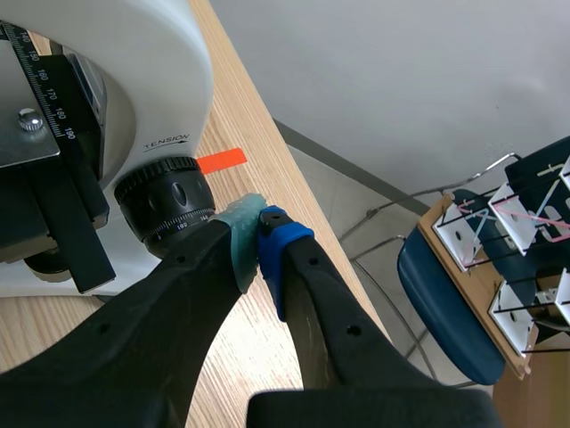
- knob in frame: Yes.
